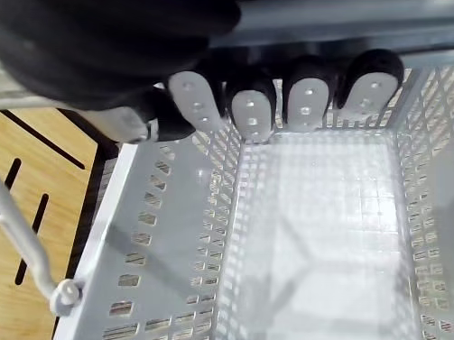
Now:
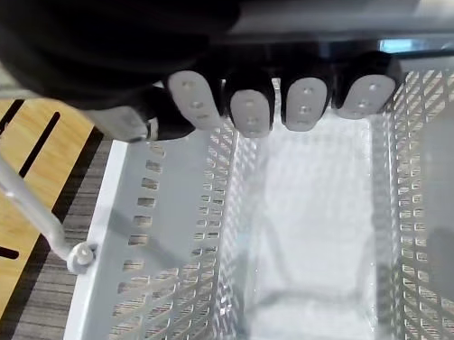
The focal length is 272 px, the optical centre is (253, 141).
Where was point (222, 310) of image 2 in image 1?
out of view
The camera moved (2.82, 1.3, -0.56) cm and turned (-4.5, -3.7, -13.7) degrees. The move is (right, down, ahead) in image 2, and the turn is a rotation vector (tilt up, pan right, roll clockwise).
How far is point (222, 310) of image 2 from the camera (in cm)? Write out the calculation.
Match in image 1: out of view, so can't triangulate
Depth ≈ 32.7 cm
